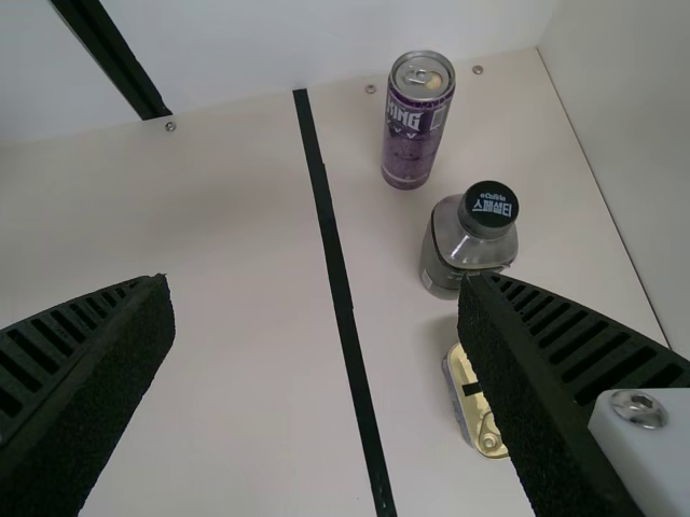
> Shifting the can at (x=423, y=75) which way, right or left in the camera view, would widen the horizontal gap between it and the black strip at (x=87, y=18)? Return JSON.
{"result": "right"}
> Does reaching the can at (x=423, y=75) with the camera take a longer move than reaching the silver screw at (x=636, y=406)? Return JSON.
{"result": "yes"}
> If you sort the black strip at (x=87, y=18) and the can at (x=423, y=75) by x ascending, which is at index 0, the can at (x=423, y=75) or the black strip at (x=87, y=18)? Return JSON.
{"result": "the black strip"}
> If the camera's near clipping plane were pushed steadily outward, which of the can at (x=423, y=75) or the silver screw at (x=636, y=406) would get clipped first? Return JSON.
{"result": "the silver screw"}
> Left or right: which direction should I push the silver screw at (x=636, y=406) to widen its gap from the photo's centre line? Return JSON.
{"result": "right"}
